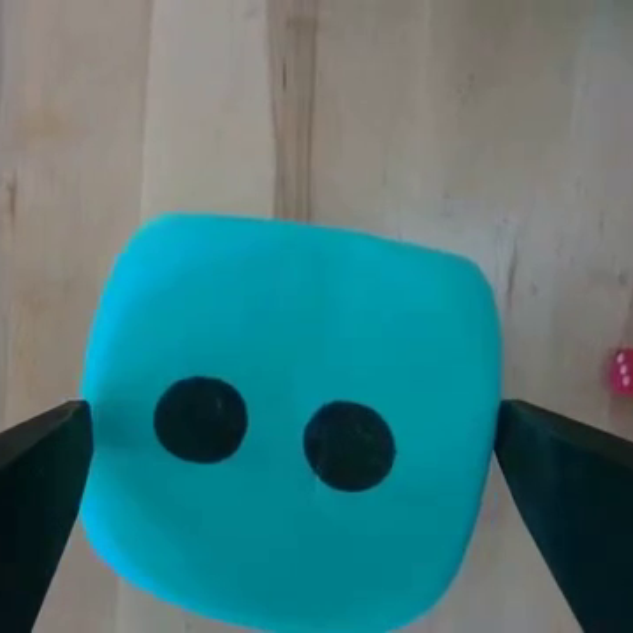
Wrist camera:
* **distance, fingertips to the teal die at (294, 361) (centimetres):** 1
